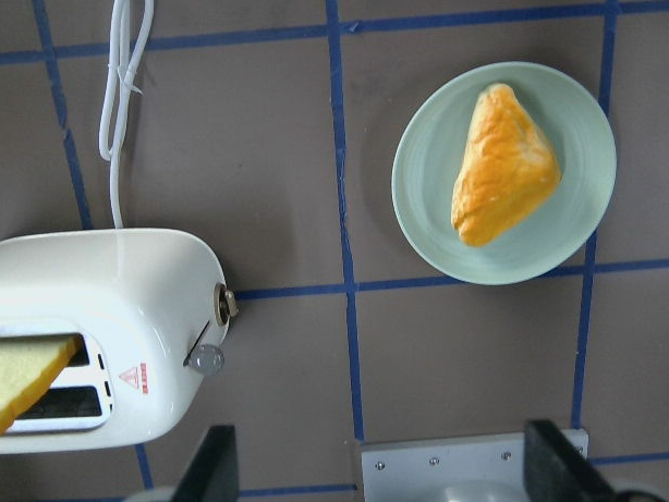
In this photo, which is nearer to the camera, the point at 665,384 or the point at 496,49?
the point at 496,49

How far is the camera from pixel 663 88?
17.54 inches

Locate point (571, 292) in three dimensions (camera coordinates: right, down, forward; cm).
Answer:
(23.7, 4.1, 50.4)

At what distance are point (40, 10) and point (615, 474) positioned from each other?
74.3 cm

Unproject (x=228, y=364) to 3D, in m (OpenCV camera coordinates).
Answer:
(-0.110, 0.118, 0.528)

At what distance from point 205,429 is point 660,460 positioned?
0.513 m

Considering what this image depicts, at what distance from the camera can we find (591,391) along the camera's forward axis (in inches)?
21.20

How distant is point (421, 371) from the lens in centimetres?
53.1

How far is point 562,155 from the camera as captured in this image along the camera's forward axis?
45.6 centimetres

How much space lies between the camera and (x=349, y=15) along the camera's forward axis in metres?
0.428

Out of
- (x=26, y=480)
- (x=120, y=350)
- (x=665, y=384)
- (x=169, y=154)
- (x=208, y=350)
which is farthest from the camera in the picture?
(x=26, y=480)

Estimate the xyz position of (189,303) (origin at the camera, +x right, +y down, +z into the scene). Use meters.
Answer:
(-0.113, 0.041, 0.395)

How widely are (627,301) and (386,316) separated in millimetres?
243

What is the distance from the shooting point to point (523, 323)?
0.514 metres

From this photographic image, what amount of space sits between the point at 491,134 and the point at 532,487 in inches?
13.01

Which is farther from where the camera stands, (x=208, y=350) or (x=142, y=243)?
(x=142, y=243)

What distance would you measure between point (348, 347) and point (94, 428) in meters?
0.246

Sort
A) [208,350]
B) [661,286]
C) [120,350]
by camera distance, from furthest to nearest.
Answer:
[661,286]
[208,350]
[120,350]

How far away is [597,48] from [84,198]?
1.574ft

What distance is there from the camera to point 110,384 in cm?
35.1

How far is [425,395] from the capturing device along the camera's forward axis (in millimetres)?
540

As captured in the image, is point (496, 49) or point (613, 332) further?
point (613, 332)

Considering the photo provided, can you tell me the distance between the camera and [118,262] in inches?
15.39
